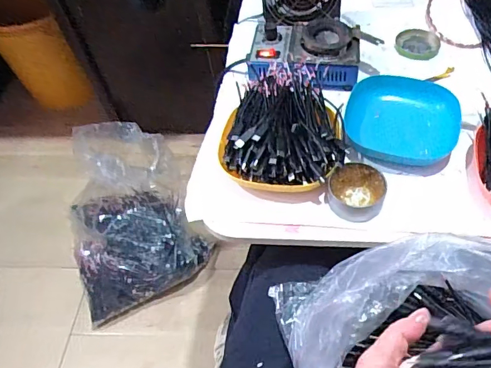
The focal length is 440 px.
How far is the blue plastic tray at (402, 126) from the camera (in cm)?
56.3
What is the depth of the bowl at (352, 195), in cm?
49.1
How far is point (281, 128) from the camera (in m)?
0.492
